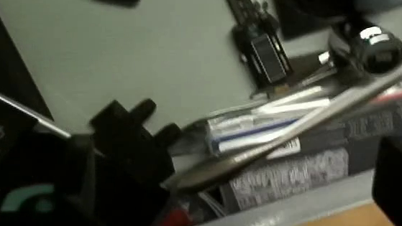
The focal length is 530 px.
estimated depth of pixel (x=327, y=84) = 45 cm
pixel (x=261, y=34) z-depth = 43 cm
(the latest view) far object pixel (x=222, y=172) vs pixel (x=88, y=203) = pixel (x=222, y=172)
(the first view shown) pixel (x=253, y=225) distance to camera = 41 cm
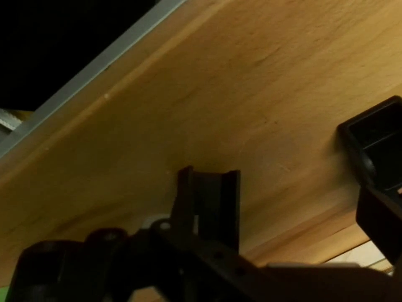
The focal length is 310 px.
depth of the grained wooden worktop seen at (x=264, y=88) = 18 cm
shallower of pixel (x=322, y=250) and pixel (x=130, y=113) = pixel (x=130, y=113)
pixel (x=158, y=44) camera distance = 16 cm
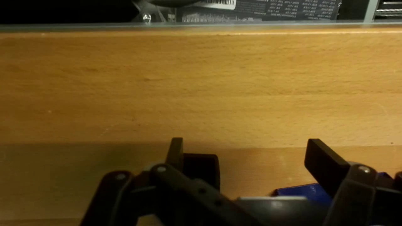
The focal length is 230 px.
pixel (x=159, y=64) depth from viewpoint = 20 cm
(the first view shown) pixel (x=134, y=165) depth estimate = 45 cm
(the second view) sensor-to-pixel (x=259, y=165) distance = 23 cm
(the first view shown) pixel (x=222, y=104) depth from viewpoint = 47 cm
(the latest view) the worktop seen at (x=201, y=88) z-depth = 21 cm
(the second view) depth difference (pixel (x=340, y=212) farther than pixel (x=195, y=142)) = 8 cm
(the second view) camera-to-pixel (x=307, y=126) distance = 21 cm
